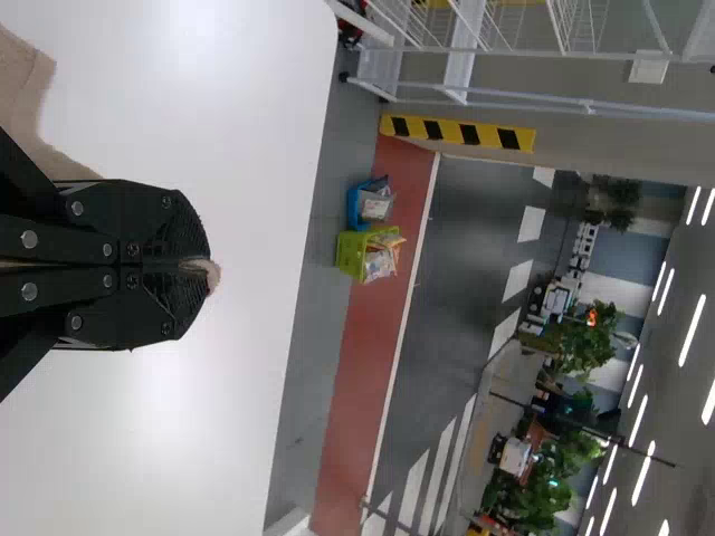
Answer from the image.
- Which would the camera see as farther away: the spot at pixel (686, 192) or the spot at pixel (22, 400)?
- The spot at pixel (686, 192).
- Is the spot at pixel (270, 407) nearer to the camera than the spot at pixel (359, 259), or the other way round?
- The spot at pixel (270, 407).
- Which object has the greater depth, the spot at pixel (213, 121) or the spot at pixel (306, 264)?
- The spot at pixel (306, 264).
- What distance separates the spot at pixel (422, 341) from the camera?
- 3.87 meters.
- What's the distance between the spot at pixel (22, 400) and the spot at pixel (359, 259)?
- 1.83 meters.
